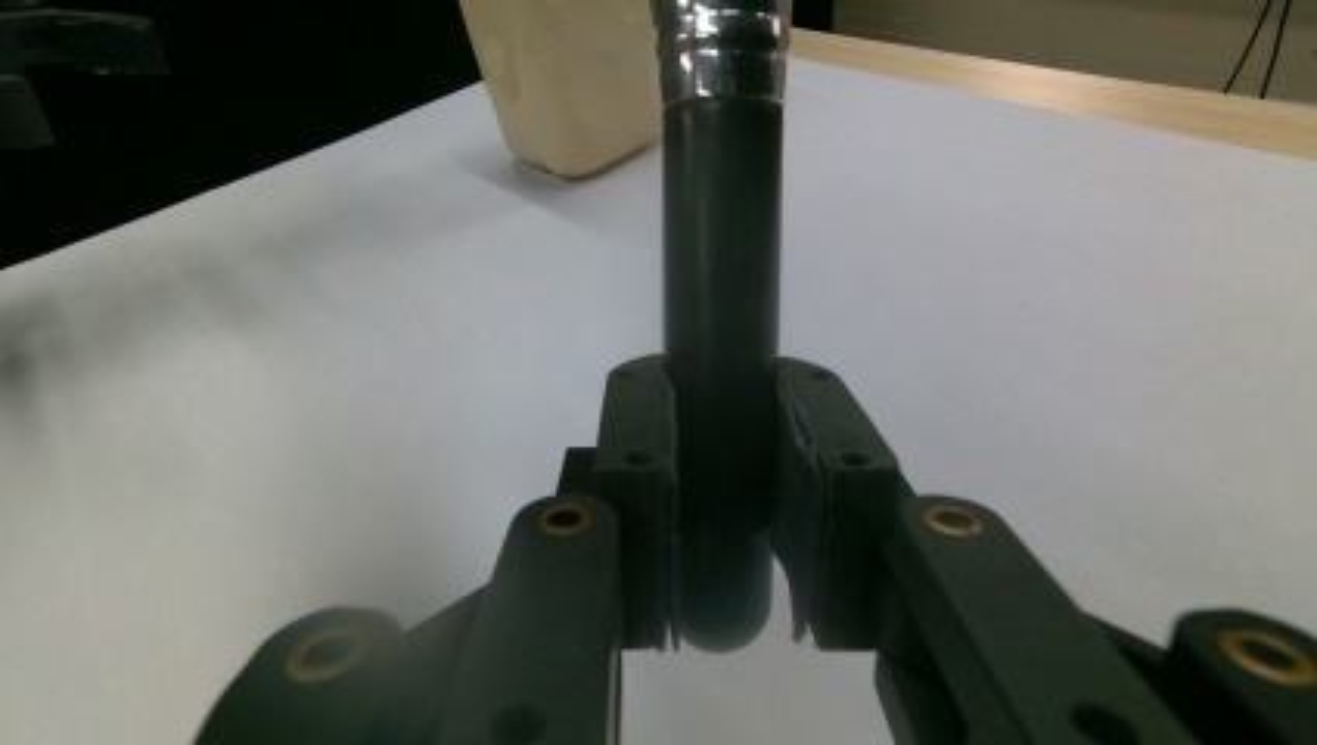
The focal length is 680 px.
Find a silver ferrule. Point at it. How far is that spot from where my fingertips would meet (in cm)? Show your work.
Where the fingertips would meet: pixel (710, 410), depth ≈ 11.2 cm
Silver ferrule: pixel (719, 35), depth ≈ 7.5 cm
Ahead = object depth - fingertip depth = 7.5 - 11.2 = -3.7 cm
Right of the fingertips ≈ -0.2 cm
Down from the fingertips ≈ -4.4 cm
Straight-line distance = sqrt(ahead^2 + right^2 + down^2) = sqrt((-3.7)^2 + (-0.2)^2 + (-4.4)^2) = 5.8 cm
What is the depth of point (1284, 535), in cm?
17.0
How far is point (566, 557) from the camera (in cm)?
6.2
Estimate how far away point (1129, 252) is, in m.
0.259
